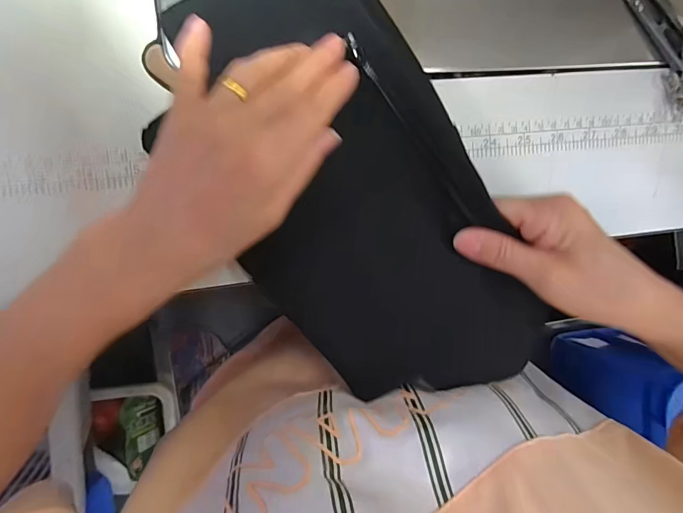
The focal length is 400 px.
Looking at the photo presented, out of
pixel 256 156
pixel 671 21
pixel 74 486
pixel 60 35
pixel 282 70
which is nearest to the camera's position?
pixel 256 156

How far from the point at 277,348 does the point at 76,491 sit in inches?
8.36

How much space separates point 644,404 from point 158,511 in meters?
0.453

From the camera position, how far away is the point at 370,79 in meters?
0.228

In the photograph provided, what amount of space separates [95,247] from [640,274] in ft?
0.911

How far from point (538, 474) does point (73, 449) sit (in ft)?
1.231

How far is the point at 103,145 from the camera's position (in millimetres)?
236

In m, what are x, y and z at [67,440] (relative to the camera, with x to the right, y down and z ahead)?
(-0.234, 0.156, 0.367)

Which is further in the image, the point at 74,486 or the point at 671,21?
the point at 74,486

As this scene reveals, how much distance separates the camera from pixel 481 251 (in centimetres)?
22.7

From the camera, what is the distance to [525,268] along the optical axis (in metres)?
0.217

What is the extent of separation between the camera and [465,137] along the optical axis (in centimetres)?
26.2

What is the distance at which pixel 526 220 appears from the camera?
0.701 ft

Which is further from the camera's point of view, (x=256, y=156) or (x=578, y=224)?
(x=578, y=224)

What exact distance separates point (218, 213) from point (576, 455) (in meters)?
0.220

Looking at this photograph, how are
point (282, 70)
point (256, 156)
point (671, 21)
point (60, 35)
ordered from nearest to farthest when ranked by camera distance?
point (256, 156), point (282, 70), point (60, 35), point (671, 21)

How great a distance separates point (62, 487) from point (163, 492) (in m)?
0.194

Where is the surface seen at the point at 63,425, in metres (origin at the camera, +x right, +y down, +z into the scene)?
(-0.236, 0.142, 0.364)

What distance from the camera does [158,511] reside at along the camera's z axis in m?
0.229

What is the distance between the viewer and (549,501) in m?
0.182

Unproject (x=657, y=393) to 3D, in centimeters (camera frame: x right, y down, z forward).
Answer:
(32.5, 13.9, 40.0)

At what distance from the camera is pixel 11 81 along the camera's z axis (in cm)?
22.7

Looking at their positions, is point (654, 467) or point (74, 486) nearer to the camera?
point (654, 467)
